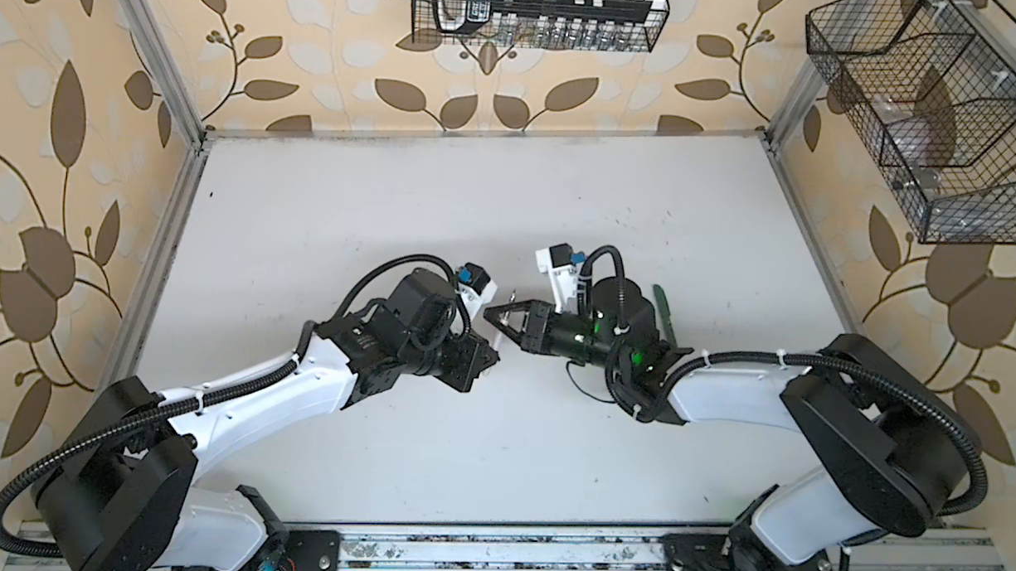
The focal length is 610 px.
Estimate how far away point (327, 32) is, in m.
1.077
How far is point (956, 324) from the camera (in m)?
0.837
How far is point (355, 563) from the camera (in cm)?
75.9
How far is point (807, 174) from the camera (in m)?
1.187
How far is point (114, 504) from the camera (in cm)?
42.3
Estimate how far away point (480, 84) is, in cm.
116.3
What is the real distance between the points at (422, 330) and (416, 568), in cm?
33.2
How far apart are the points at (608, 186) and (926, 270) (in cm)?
51.1
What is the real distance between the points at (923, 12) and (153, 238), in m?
1.280
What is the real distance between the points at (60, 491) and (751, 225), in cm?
106.0
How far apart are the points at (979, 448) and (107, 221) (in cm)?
108.1
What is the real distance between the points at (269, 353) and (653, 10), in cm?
66.5
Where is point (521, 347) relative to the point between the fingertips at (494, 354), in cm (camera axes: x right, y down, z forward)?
2.9, -2.4, -6.0
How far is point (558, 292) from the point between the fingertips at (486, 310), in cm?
11.1
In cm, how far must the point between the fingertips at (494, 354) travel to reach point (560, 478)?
18.7
